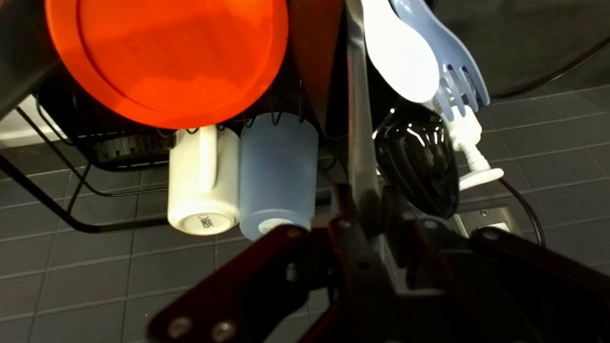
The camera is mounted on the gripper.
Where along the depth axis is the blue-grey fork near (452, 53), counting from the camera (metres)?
Somewhere near 0.188 m.
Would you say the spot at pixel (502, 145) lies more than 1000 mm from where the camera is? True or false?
False
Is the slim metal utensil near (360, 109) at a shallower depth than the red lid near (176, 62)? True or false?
True
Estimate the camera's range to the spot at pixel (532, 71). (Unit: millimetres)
That's 456 mm.
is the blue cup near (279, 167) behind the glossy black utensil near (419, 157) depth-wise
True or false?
True
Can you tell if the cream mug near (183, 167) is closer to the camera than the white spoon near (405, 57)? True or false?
False
